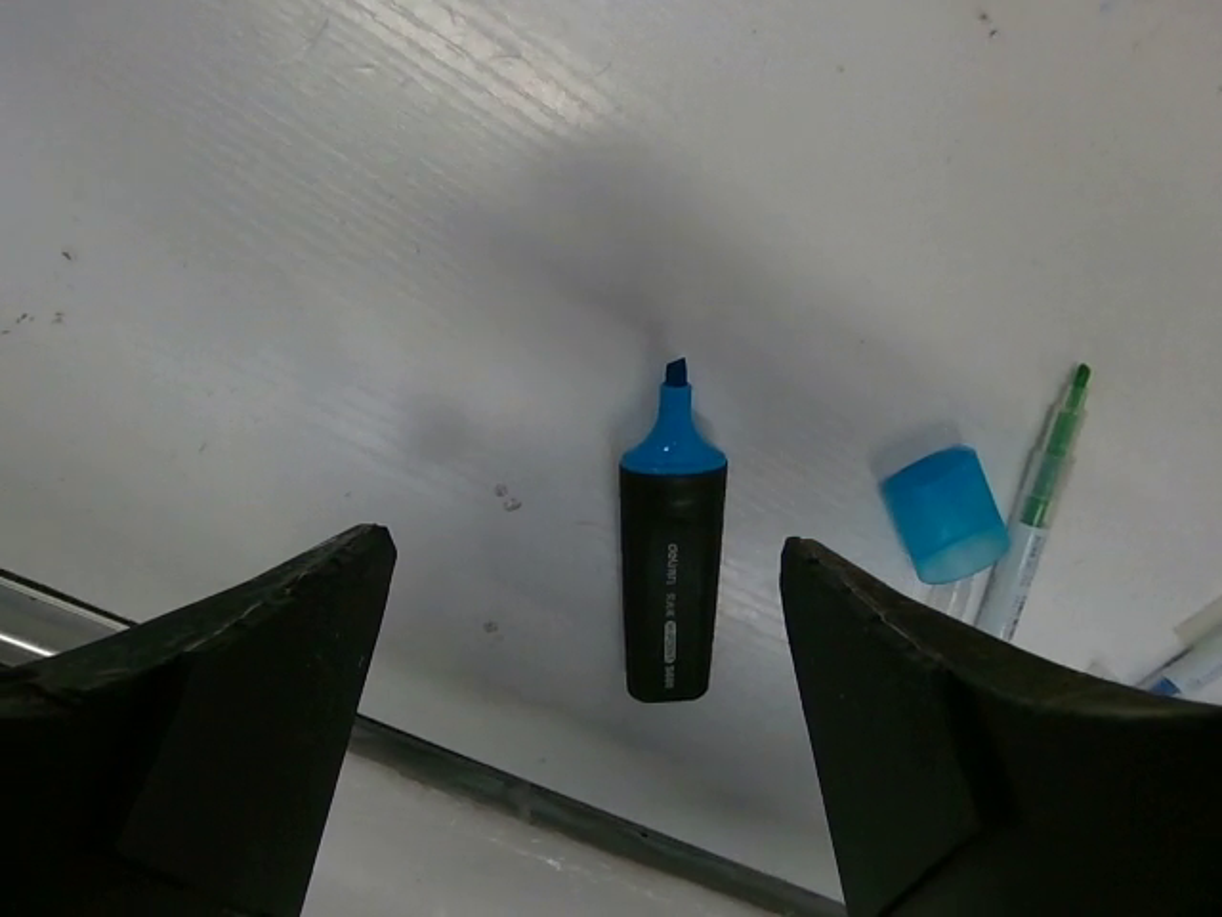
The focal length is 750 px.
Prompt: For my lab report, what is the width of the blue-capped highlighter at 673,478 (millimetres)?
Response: 26 mm

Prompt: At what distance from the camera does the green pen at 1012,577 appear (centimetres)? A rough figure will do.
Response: 21 cm

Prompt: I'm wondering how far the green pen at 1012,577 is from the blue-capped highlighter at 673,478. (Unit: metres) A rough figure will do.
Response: 0.11 m

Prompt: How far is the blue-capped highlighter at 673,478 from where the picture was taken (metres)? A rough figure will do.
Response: 0.19 m

